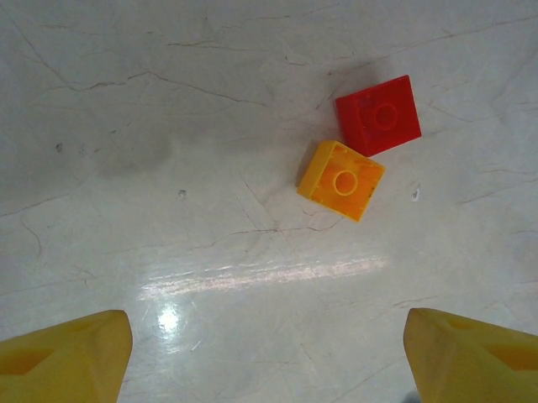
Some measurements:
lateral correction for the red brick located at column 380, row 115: Right 2 inches
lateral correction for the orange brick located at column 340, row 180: Right
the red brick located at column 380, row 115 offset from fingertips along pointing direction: 4 inches
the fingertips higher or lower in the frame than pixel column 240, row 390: Higher
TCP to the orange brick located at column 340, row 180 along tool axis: 3 inches
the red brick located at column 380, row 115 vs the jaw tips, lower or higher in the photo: Higher
